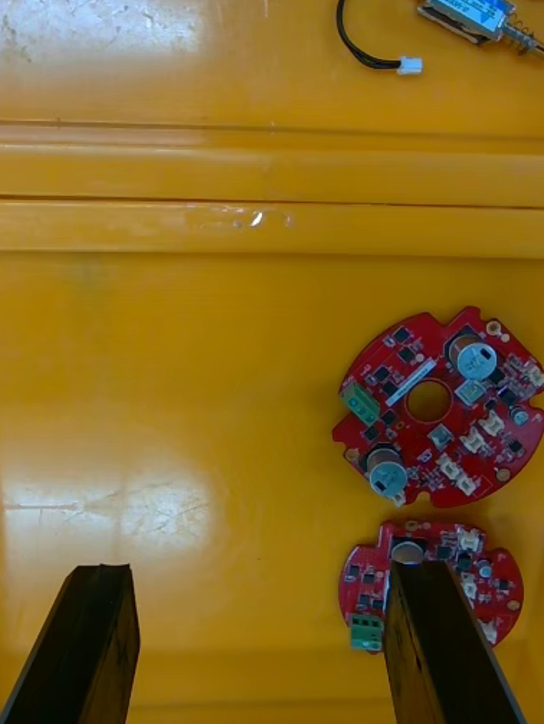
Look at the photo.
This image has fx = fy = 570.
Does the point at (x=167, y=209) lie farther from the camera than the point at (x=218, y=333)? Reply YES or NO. NO.
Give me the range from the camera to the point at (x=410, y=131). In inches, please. 8.5 inches.
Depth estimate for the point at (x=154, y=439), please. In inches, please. 10.4 inches.
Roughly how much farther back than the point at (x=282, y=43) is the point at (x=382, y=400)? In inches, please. 2.1 inches.
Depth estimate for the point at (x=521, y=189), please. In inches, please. 6.4 inches.
